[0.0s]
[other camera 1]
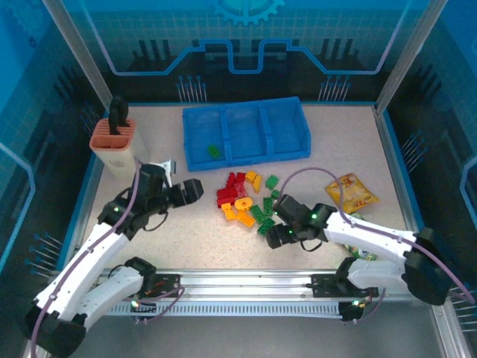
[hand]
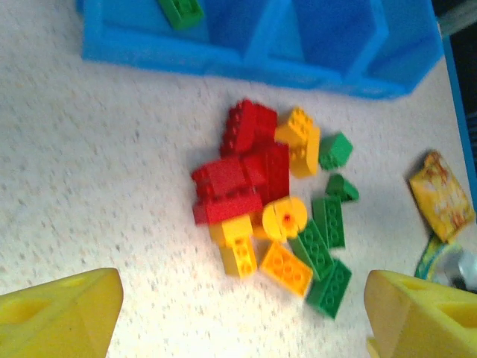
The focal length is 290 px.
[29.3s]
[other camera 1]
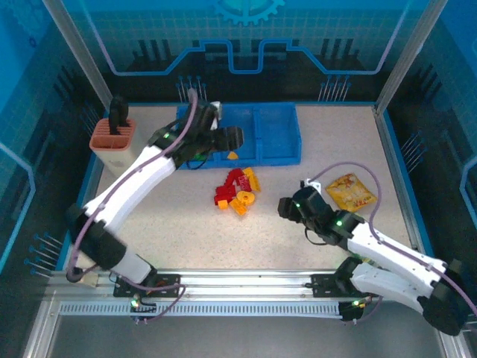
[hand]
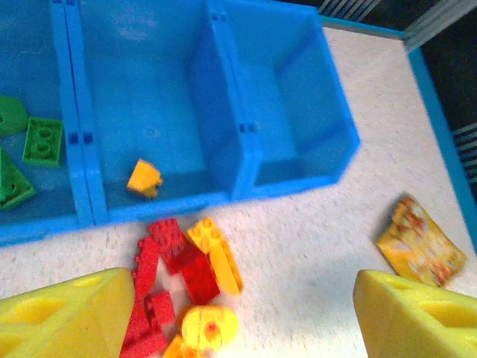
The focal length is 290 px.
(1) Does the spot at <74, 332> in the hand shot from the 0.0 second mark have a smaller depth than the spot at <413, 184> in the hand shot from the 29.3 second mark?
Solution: yes
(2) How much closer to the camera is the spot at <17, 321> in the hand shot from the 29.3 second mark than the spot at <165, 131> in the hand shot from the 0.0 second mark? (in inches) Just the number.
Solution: 8.9
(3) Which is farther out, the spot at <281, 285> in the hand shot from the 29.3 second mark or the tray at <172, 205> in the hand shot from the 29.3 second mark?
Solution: spot at <281, 285> in the hand shot from the 29.3 second mark
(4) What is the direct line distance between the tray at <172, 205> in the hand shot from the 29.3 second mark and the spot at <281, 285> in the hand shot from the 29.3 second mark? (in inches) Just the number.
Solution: 7.5
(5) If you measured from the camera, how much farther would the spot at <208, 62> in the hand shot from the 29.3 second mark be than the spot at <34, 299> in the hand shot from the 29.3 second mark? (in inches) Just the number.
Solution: 10.5
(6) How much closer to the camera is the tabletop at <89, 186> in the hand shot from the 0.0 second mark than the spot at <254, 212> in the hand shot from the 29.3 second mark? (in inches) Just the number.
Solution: 6.1
